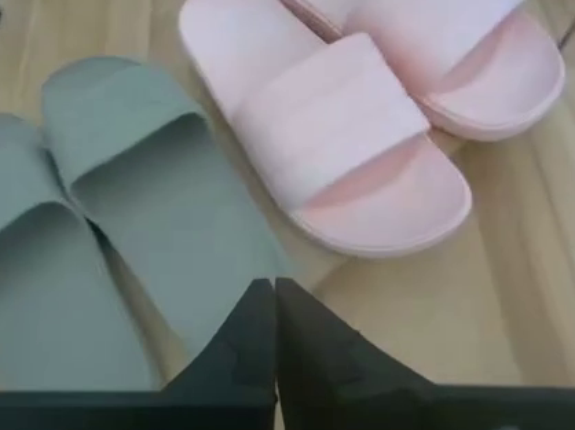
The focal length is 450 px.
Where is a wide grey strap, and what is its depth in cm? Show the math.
Location: (113, 98)
Opposite edges: (48, 137), (167, 74)
Size in the image = sqrt((167 - 48)^2 + (137 - 74)^2) = 135 px
Physical size: about 8.7 cm
Depth = focal length * physical size / size in the image = 450 * 8.7 / 135 = 29.0 cm
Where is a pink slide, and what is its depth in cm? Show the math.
Location: (369, 187)
Opposite edges: (250, 158), (389, 70)
Size in the image = sqrt((389 - 250)^2 + (158 - 70)^2) = 165 px
Physical size: about 9.6 cm
Depth = focal length * physical size / size in the image = 450 * 9.6 / 165 = 26.2 cm
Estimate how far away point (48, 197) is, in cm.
25.7
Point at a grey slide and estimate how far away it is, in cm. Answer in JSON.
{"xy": [18, 269], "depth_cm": 27.5}
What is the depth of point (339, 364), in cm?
6.5
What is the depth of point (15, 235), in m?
0.270
